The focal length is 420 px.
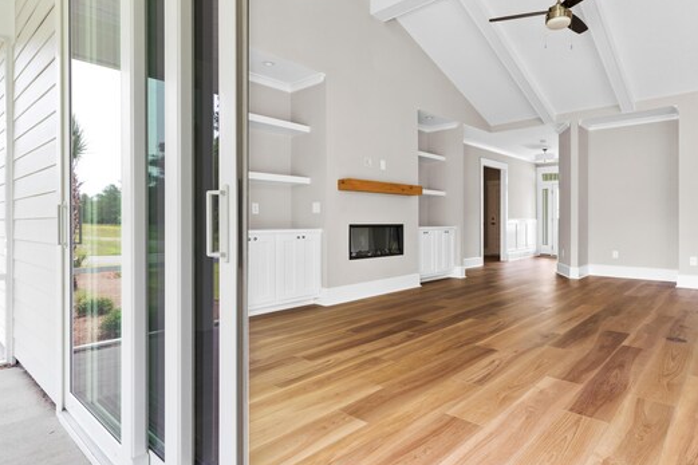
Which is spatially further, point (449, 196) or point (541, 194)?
point (541, 194)

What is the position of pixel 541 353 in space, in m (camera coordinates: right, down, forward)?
(1.33, 0.83, 2.80)

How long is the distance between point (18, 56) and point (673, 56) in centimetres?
655

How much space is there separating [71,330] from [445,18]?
521cm

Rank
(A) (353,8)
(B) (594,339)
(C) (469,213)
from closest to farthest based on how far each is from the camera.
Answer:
(B) (594,339) → (A) (353,8) → (C) (469,213)

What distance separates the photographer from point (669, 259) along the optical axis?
611 centimetres

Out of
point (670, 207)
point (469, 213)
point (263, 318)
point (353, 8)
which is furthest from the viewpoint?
point (469, 213)

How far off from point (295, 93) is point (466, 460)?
169 inches

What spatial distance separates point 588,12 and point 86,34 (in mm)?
4784

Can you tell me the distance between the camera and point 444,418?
191 centimetres

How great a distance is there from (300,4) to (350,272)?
9.49ft

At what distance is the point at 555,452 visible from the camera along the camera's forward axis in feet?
5.26

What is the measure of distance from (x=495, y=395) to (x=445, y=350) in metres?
0.76

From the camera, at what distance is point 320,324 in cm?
369

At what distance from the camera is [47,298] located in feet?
7.72

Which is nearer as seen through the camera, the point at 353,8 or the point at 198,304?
the point at 198,304

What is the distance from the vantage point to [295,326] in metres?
3.67

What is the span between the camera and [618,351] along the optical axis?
9.20ft

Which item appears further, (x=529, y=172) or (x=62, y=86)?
(x=529, y=172)

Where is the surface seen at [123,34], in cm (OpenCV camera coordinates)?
(-78, -69, 151)

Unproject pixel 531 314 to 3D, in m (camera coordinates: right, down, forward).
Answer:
(1.77, 0.79, 3.96)

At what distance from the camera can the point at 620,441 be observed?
1659mm

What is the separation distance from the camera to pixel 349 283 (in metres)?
4.78
